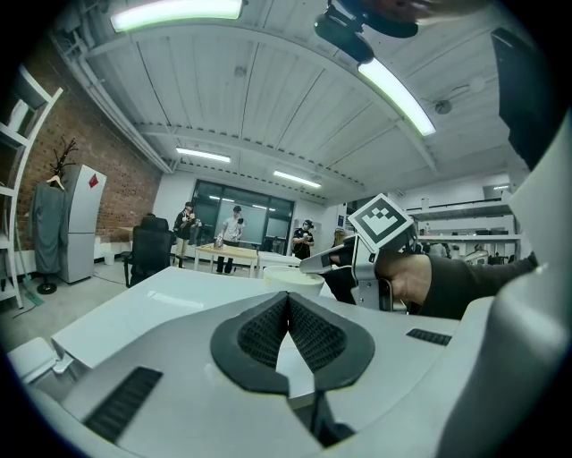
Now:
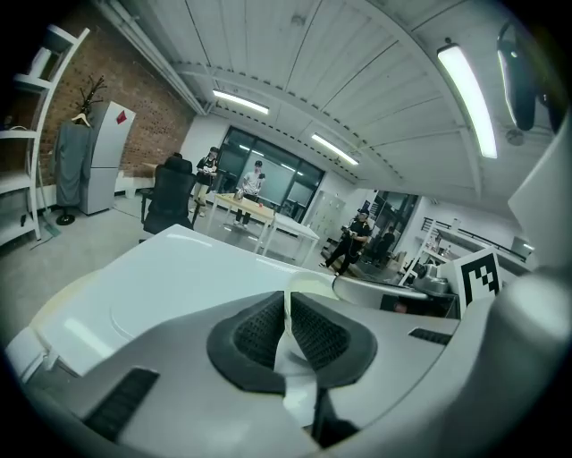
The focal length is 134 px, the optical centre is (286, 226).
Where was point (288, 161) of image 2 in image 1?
[258, 201]
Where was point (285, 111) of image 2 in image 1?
[245, 156]
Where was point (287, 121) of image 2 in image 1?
[248, 165]
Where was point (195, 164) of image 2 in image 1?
[171, 220]
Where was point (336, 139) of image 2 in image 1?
[295, 170]
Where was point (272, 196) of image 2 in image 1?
[251, 237]
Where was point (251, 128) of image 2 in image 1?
[217, 178]
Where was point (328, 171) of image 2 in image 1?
[297, 200]
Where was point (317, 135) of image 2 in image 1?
[278, 171]
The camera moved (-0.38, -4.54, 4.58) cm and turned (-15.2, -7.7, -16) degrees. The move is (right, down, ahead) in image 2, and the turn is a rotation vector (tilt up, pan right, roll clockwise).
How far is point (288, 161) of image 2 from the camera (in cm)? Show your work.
Same point in image 1: (258, 201)
Lens distortion: small
Corrected for the turn = (258, 201) rotated by (15.2, 7.7, 16) degrees = (288, 157)
Shift in y = 157 - 161 = -4 px, too small to triangulate
Depth: about 427.9 cm
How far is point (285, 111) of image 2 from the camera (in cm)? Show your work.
Same point in image 1: (245, 156)
Lens distortion: too large to triangulate
Depth: about 246.3 cm
